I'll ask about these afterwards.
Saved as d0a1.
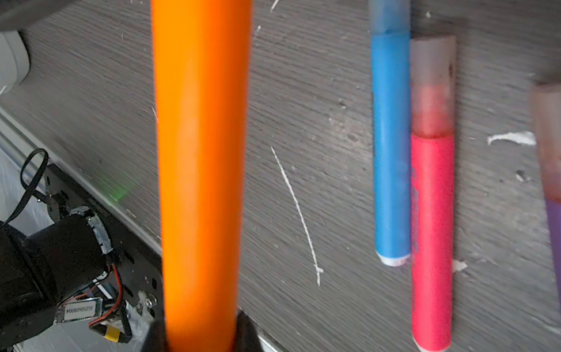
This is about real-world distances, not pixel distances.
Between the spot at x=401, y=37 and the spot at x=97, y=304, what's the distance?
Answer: Estimated: 33.5cm.
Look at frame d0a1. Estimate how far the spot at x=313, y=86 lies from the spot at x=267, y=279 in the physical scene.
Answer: Just about 12.7cm.
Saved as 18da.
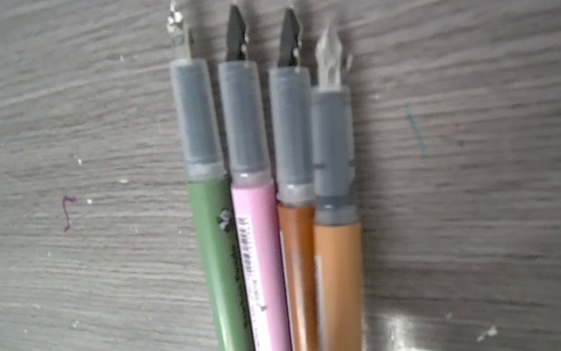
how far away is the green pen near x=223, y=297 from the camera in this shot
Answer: Roughly 12.3cm from the viewpoint.
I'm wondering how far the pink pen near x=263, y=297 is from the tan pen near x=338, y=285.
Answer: ~2.5cm
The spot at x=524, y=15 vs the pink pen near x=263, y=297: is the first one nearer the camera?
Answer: Yes.
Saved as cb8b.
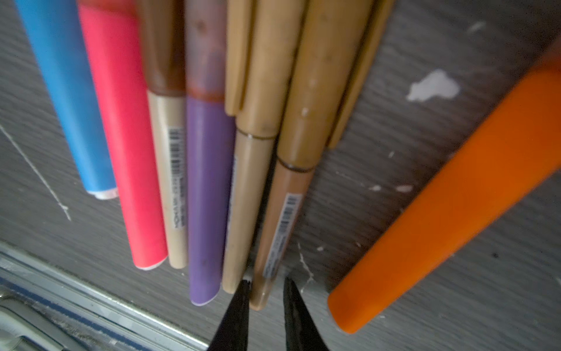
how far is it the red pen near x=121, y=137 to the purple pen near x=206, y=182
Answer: That's roughly 2.9cm.
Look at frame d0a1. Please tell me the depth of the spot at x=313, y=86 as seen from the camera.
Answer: Looks like 19.8cm.
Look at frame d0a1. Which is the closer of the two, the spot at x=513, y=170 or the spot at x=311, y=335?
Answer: The spot at x=513, y=170, by the look of it.
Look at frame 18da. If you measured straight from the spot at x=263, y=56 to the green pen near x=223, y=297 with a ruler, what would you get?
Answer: Just about 6.8cm.
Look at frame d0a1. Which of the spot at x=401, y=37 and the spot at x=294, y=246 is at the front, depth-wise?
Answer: The spot at x=401, y=37 is in front.
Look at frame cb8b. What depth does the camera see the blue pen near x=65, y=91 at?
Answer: 5.9cm.
